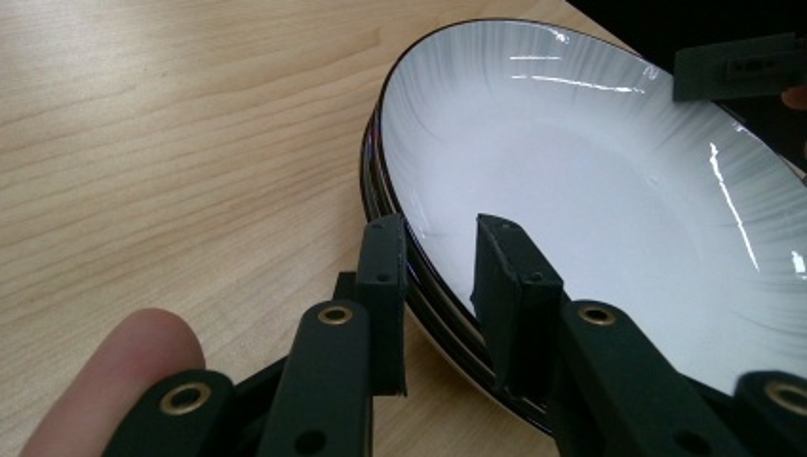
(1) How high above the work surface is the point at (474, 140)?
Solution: About 0.019 meters.
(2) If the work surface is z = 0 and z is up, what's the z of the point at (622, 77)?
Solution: About 0.044 meters.
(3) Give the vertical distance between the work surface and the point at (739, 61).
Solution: About 0.070 meters.
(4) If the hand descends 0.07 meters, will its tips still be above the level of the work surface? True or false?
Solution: False.
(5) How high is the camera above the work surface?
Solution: About 0.131 meters.
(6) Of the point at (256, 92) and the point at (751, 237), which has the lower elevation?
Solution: The point at (256, 92).
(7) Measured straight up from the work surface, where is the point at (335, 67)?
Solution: About 0.000 meters.
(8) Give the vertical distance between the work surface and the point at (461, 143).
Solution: About 0.019 meters.
